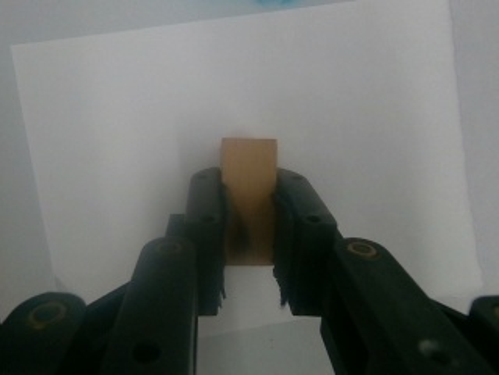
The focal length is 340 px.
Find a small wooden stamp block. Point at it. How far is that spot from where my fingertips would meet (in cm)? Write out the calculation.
Where the fingertips would meet: pixel (244, 207), depth ≈ 11.2 cm
Small wooden stamp block: pixel (247, 175), depth ≈ 9.2 cm
Forward = object depth − fingertip depth = 9.2 − 11.2 = -2.0 cm
Right of the fingertips ≈ -0.1 cm
Down from the fingertips ≈ -1.0 cm
Distance = √(forward² + right² + down²) = √((-2.0)² + (-0.1)² + (-1.0)²) = 2.2 cm
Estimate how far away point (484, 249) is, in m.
0.13
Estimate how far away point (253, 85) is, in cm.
11.6
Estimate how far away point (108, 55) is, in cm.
11.3
